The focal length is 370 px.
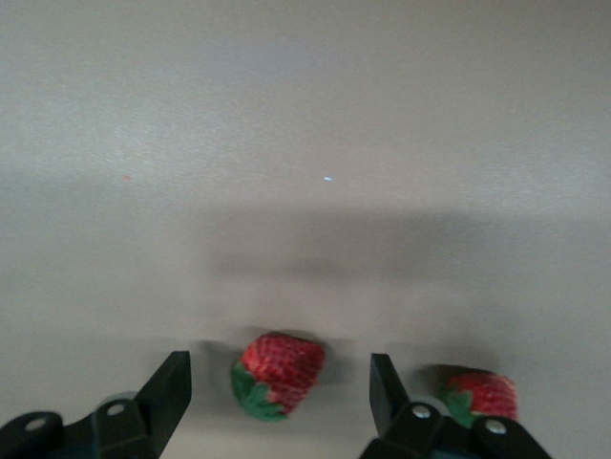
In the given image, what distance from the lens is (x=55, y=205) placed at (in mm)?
156

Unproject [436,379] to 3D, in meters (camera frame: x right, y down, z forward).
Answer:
(0.059, 0.067, 0.167)

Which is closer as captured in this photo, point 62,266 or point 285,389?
point 285,389

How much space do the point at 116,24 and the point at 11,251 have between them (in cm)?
10.6

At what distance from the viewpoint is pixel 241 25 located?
14.9 centimetres

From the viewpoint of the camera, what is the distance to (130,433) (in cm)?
9.9

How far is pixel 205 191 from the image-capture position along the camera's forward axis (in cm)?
15.6

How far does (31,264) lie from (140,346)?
2.30 inches

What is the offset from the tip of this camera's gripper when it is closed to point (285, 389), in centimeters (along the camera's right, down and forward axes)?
(0.3, 0.0, -2.6)

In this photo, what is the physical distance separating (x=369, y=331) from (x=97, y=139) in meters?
0.14

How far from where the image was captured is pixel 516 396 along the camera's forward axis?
0.17 metres

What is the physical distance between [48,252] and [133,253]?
3.7 centimetres

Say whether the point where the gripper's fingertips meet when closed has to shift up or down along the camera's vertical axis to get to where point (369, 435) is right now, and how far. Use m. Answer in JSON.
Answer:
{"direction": "down", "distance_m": 0.035}

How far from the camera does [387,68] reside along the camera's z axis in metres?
0.15

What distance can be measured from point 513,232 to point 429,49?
8.6 centimetres

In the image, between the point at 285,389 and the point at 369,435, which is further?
the point at 369,435

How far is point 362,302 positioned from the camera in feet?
0.53

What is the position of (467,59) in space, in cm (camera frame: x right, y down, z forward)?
(6.6, -7.1, 15.2)

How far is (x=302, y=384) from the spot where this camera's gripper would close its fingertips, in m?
0.02

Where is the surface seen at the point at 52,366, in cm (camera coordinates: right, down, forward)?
(-11.4, 6.0, 16.3)

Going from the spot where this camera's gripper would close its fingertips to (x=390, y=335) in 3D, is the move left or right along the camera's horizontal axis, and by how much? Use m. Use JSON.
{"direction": "right", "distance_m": 0.048}

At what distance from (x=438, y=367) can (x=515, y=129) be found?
0.11 meters

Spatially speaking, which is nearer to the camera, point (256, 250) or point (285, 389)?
point (285, 389)

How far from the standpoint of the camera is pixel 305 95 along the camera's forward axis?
0.15 m

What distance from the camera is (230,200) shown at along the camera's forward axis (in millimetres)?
157
